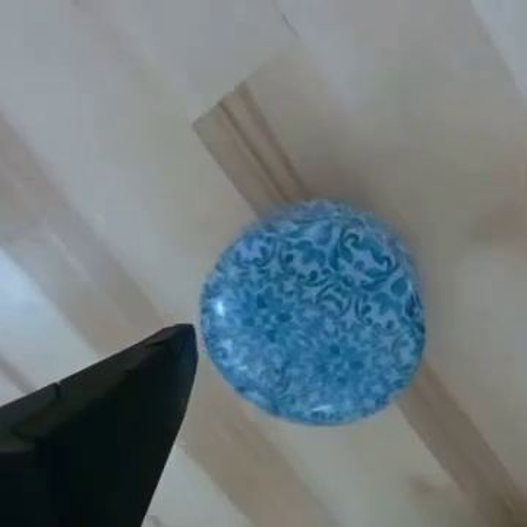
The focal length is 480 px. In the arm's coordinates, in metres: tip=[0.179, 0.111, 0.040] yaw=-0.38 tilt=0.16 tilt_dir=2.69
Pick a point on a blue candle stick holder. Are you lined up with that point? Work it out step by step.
Blue candle stick holder: at (311, 311)
Going straight down, the gripper lands at: (378, 320)
Error right in the image: about -0.018 m
Error up in the image: about 0.001 m
Image right, in the arm's axes = (cos(yaw), sin(yaw)) = (cos(-0.38), sin(-0.38)) = (0.929, -0.371)
Image up, in the arm's axes = (-sin(yaw), cos(yaw)) = (0.371, 0.929)
Move = error right * image right + error up * image up = -0.018 * (0.929, -0.371) + 0.001 * (0.371, 0.929) = (-0.016, 0.008) m
Goal = tip + move = (0.179, 0.111) + (-0.016, 0.008) = (0.163, 0.119) m
Distance to move = sqrt((-0.016)^2 + 0.008^2) = 0.018 m
Lined up (within 0.02 m)? 0.018 < 0.02, so yes
